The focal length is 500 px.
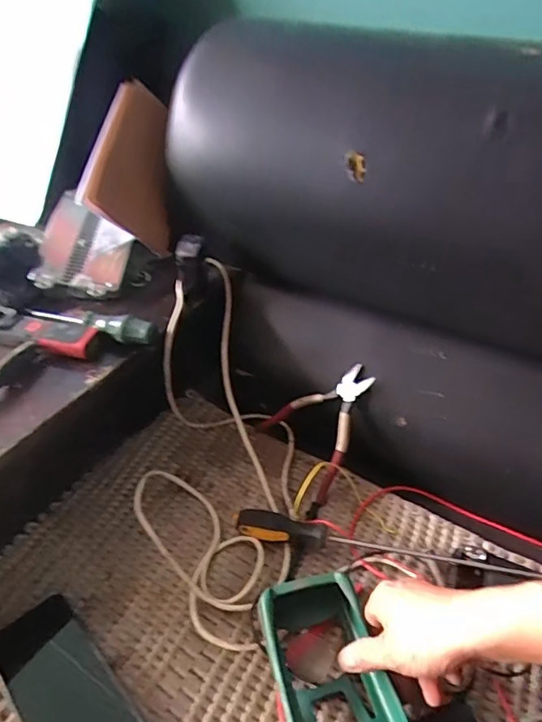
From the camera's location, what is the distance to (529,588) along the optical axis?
0.377 m

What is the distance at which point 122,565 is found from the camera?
578 mm

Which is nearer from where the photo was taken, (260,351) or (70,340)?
(70,340)

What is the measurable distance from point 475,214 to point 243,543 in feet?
1.468

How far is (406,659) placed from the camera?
0.398 m

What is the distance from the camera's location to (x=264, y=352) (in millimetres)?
712

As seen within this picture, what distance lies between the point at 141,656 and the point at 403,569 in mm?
290

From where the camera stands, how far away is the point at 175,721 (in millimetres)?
453

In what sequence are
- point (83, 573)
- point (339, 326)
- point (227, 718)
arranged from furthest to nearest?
1. point (339, 326)
2. point (83, 573)
3. point (227, 718)

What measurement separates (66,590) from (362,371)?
43.0 cm

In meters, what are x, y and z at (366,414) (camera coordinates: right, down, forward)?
(0.122, 0.069, 0.643)

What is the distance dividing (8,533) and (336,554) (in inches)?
14.86

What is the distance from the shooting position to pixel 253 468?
0.672 meters

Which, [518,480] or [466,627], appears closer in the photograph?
[466,627]

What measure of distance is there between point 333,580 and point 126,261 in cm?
49.0

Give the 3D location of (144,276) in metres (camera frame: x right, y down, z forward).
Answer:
(-0.181, -0.122, 0.721)

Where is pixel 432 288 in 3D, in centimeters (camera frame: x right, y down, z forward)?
(19.1, -8.6, 59.5)

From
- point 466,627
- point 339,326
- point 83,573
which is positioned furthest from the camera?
point 339,326

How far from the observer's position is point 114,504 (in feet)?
2.088

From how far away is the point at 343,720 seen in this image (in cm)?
46.1

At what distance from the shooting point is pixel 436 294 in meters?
0.601

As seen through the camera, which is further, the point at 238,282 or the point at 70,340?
the point at 238,282

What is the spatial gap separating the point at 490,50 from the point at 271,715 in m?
0.713
